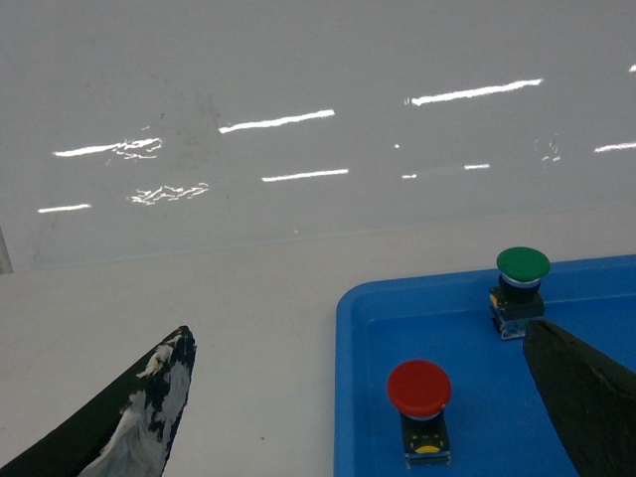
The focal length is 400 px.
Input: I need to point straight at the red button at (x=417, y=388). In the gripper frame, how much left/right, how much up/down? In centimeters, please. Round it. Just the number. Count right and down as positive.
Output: [5, 12]
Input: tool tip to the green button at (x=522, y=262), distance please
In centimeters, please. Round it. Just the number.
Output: 26
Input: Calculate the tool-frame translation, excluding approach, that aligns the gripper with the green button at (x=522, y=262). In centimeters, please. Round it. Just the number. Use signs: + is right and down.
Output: [15, 10]
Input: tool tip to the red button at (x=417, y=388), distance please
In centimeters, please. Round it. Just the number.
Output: 16
